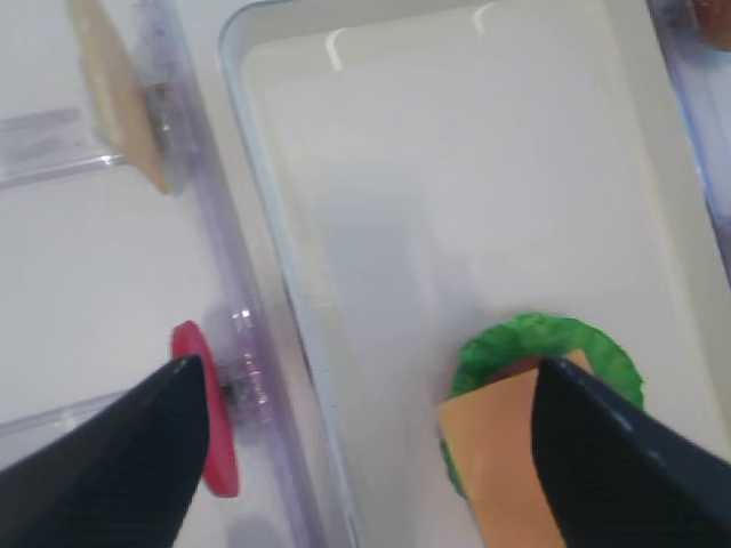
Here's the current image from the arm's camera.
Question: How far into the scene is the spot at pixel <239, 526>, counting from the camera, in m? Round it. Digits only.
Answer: 0.30

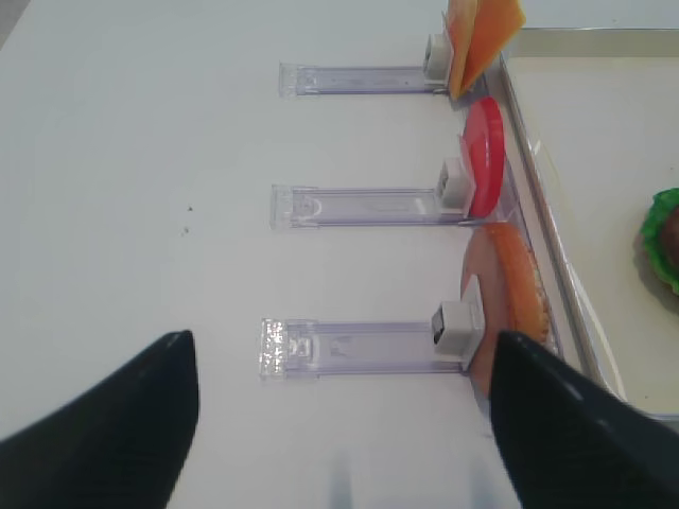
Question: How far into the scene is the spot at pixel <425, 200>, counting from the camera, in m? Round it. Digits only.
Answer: 0.40

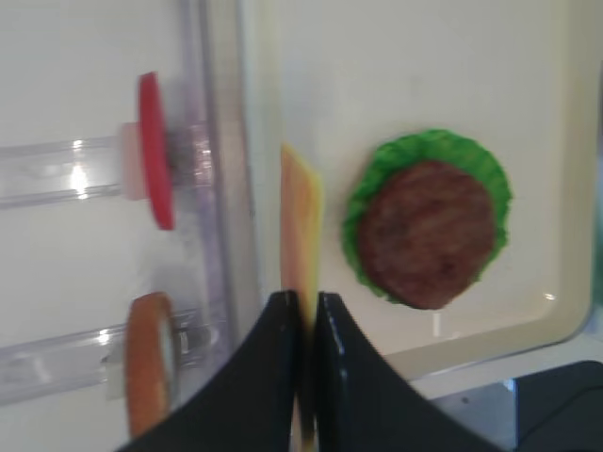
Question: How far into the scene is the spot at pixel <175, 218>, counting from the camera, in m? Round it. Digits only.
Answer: 0.29

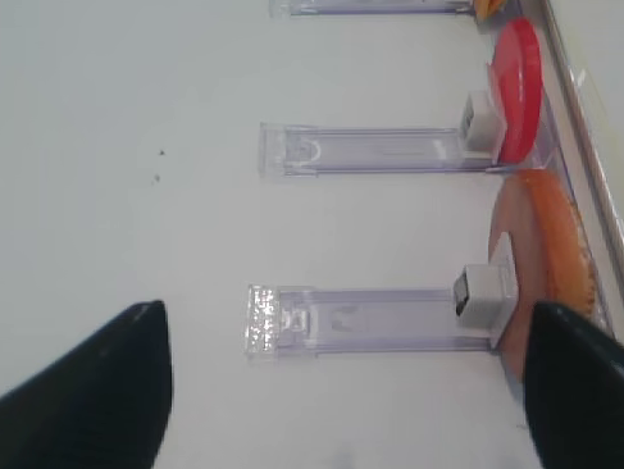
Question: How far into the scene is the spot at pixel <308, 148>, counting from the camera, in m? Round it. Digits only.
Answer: 0.39

